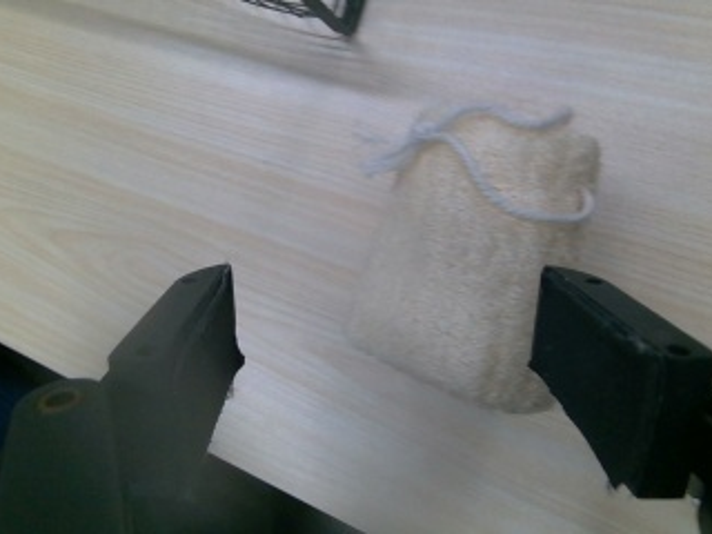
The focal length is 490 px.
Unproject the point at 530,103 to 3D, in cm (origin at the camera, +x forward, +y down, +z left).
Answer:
(17.4, -5.8, -6.2)

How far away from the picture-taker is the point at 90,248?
9.45 inches

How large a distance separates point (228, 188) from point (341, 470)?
0.440ft

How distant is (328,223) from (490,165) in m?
0.081

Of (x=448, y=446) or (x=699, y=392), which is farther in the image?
(x=448, y=446)

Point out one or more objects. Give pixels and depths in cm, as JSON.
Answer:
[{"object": "pouch", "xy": [477, 290], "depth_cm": 14.1}]

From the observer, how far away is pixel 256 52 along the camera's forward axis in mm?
202

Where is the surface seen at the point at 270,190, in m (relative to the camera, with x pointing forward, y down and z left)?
(0.207, -0.033, 0.037)

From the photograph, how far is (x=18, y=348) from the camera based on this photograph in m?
0.263

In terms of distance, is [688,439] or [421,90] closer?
[688,439]

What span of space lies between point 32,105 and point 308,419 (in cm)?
21.0

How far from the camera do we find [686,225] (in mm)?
164

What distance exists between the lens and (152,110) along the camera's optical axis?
220mm

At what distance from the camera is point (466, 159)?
13.9 cm

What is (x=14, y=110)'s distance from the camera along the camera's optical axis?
245mm

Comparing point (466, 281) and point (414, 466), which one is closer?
point (466, 281)

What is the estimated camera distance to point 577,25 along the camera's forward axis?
16.6cm

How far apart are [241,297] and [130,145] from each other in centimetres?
9.1
